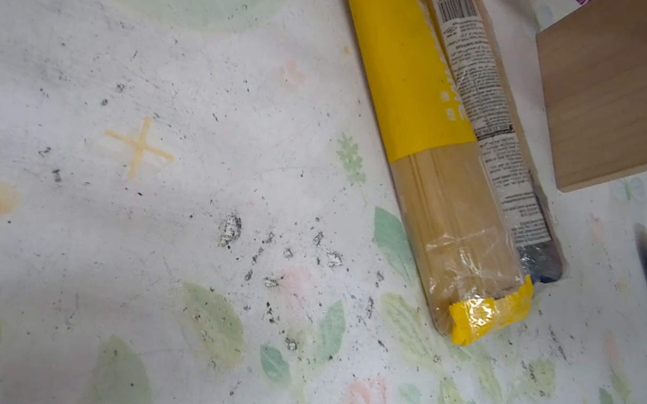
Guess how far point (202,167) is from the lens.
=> 180 millimetres.
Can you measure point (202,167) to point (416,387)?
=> 184 millimetres.
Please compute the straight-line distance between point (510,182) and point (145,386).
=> 296 millimetres.
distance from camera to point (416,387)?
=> 235 millimetres.
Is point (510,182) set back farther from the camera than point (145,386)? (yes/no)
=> Yes.
